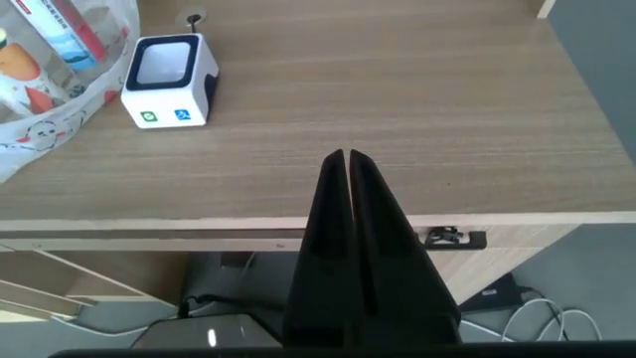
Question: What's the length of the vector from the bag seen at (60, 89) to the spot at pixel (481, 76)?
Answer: 58.7 centimetres

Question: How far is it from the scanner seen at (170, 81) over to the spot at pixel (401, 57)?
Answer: 33.1 centimetres

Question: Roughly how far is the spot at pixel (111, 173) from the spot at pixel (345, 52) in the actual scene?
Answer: 37.4 centimetres

